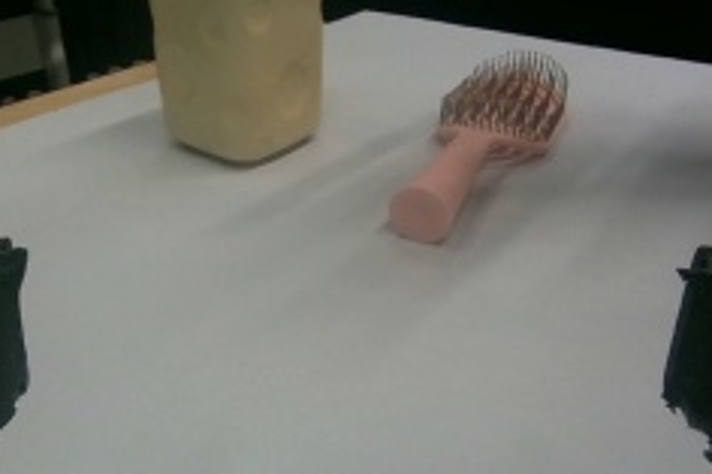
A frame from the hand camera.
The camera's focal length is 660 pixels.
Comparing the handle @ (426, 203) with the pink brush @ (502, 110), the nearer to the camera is the handle.
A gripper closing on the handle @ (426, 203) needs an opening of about 26 mm.
